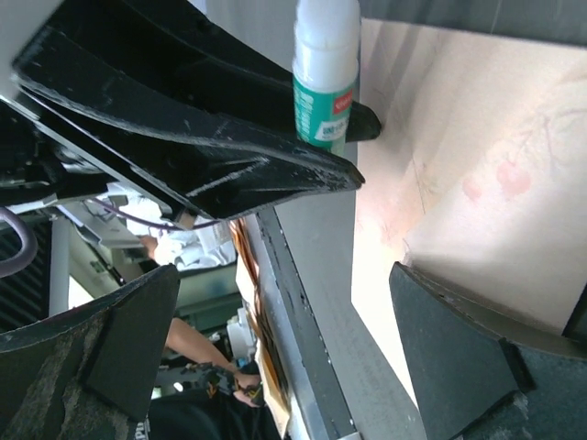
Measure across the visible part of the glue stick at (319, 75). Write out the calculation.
Physical size ≈ 1.9 cm
Endpoints: (293, 74), (356, 77)
Size in the image = sqrt((356 - 293)^2 + (77 - 74)^2) = 63 px
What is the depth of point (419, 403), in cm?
11.5
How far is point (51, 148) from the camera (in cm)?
20.1
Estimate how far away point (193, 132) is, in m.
0.130
